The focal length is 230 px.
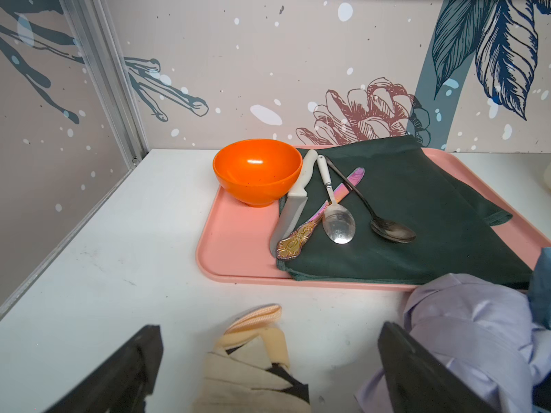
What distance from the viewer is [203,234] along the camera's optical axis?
0.847 feet

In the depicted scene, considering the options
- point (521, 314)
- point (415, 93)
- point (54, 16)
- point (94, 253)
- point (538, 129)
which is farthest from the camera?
point (538, 129)

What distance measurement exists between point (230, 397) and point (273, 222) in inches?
6.94

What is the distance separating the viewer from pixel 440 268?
0.235 meters

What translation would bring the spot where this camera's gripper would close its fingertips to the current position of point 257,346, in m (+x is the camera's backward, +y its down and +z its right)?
(-0.061, 0.039, -0.010)

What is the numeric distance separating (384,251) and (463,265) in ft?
0.239

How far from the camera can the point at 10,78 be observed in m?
0.261

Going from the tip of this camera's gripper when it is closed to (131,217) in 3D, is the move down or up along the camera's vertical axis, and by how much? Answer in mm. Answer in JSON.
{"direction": "up", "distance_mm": 35}

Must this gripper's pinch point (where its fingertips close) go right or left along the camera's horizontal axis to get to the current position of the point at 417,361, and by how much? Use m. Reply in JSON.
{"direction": "right", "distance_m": 0.046}

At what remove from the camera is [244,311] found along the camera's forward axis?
206mm

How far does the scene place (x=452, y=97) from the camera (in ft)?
1.444

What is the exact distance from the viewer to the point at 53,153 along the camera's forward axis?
315mm

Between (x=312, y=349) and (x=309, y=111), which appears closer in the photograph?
(x=312, y=349)

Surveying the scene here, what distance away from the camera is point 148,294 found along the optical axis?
0.217 m

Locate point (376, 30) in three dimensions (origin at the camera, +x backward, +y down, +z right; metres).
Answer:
(-0.382, -0.273, 0.167)

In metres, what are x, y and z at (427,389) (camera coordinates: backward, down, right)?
(-0.070, 0.050, 0.045)

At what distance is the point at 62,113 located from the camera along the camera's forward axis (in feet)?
1.062

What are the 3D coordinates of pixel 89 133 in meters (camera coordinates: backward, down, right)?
(-0.372, -0.113, -0.307)

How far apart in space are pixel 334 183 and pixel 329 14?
0.851ft

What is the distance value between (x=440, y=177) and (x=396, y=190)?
0.236 feet

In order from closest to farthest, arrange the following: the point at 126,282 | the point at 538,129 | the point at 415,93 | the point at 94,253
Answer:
1. the point at 126,282
2. the point at 94,253
3. the point at 415,93
4. the point at 538,129

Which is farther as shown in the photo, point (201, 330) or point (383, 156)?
point (383, 156)

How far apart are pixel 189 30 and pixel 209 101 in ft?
0.345

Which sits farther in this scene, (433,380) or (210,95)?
(210,95)

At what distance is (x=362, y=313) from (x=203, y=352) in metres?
0.136

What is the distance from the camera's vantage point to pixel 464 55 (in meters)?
0.404

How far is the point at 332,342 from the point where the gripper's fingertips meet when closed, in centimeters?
11.8
